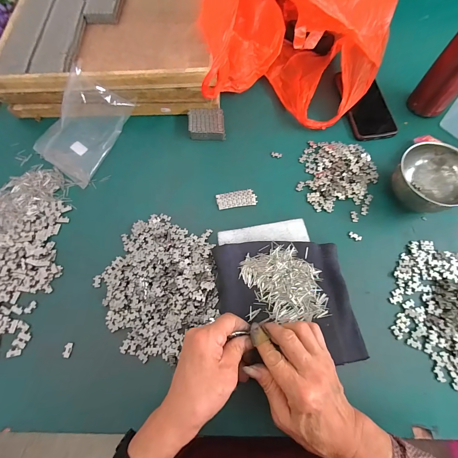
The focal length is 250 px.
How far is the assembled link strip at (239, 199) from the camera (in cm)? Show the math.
Edges: (216, 202), (256, 196)
Physical size ≈ 6.9 cm
Size in pixels = √((256 - 216)² + (202 - 196)²) = 40 px
Distance from the camera = focal length · physical size / size in pixels = 250 · 6.9 / 40 = 43.1 cm
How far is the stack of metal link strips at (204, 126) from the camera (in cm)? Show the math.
Edges: (187, 124), (224, 124)
Physical size ≈ 6.8 cm
Size in pixels = 224 - 187 = 37 px
Distance from the camera = focal length · physical size / size in pixels = 250 · 6.8 / 37 = 45.9 cm
